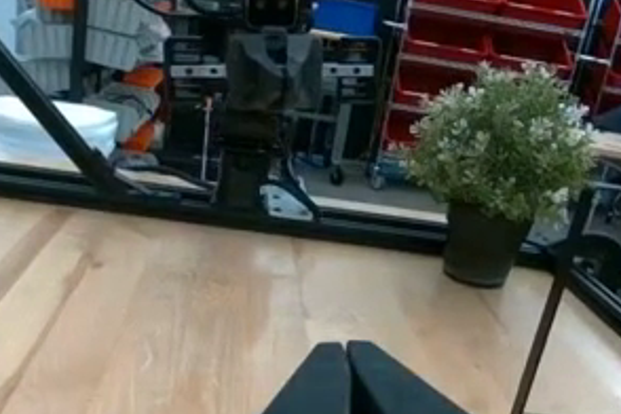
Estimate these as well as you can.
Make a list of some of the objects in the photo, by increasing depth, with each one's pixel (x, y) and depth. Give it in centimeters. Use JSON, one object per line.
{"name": "potted plant", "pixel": [505, 151], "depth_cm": 61.2}
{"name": "red toolbox", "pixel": [446, 41], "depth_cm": 471.5}
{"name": "red toolbox", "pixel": [507, 49], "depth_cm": 474.2}

